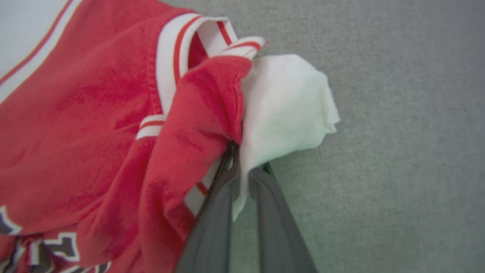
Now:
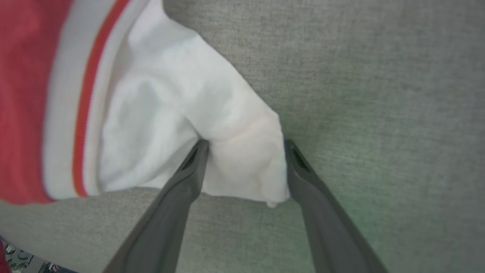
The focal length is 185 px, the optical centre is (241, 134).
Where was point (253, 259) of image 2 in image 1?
out of view
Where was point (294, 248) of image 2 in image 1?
out of view
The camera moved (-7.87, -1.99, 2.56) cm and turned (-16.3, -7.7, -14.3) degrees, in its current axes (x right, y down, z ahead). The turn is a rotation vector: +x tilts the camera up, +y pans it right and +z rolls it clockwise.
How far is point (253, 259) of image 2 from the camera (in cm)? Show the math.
In image 1: out of view, so can't triangulate
Estimated depth ≈ 9.9 cm
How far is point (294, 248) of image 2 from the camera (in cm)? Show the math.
In image 1: out of view, so can't triangulate
Estimated depth ≈ 9.4 cm
